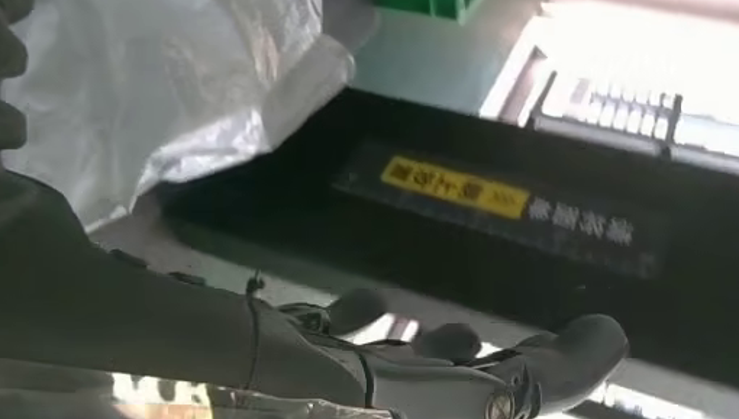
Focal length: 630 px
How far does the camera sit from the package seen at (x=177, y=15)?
26.1 cm.

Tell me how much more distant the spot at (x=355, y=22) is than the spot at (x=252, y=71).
23.1 cm.

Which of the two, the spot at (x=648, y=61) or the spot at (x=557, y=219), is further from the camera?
The spot at (x=648, y=61).

